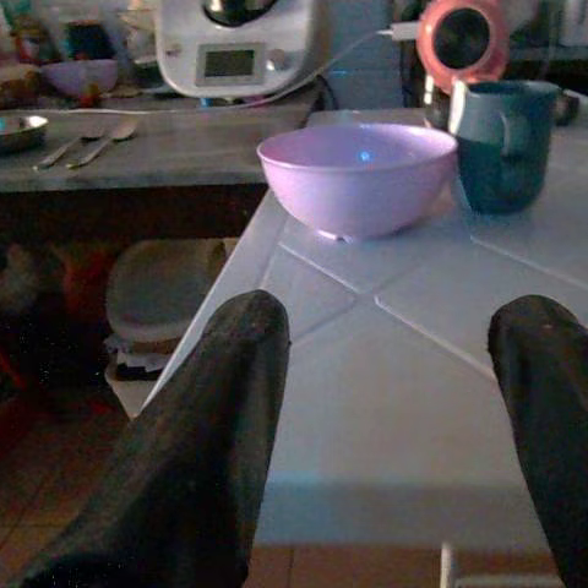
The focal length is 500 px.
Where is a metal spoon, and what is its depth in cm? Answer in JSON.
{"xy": [123, 131], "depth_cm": 74.4}
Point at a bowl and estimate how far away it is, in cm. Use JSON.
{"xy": [350, 180], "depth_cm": 31.9}
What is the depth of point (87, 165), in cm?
58.1
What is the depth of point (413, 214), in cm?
35.3
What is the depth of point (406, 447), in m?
0.199
